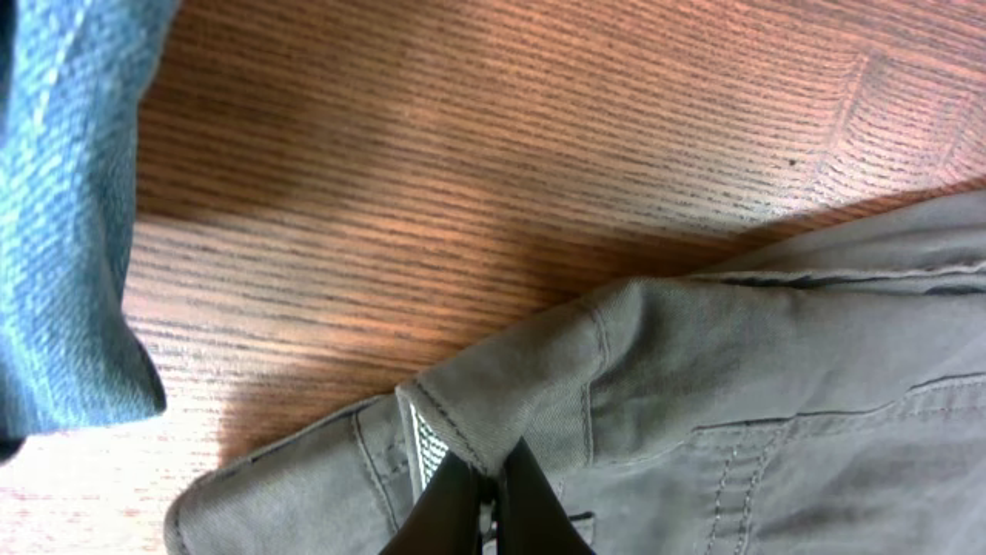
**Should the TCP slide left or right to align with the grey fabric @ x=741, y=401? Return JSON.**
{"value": "right"}

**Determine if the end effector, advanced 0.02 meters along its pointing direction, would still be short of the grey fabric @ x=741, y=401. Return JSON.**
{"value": true}

